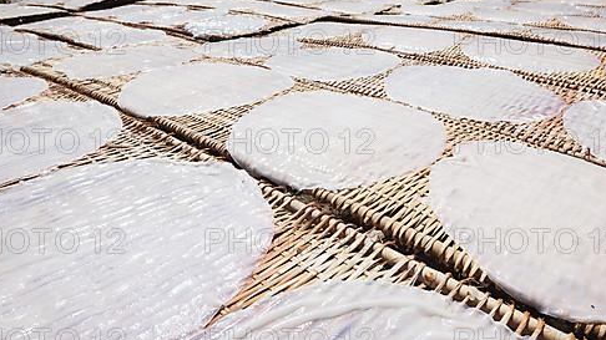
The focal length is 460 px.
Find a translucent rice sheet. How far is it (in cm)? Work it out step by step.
Location: (334, 141)
Edge pixels: (227, 141), (444, 138)
Size in the image = sqrt((444 - 227)**2 + (141 - 138)**2) = 217 px
True size ~ 33.0 cm
Distance from the camera = focal length * true size / size in the image = 460 * 33.0 / 217 = 70.0 cm
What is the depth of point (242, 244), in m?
0.53
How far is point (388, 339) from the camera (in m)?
0.44
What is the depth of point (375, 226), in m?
0.55
